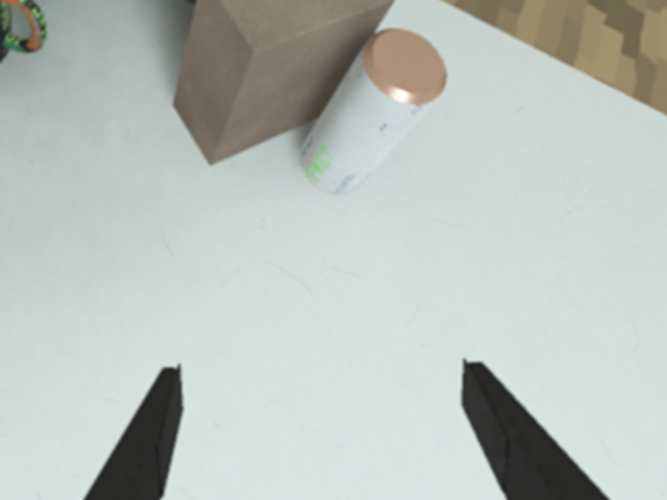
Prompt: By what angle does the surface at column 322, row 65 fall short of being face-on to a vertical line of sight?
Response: Approx. 90°

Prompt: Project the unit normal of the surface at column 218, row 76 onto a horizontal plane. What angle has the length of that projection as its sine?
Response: Approx. 90°

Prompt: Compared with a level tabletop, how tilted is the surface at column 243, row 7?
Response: Approx. 0°

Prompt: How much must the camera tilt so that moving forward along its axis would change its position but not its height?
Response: Approx. 62°

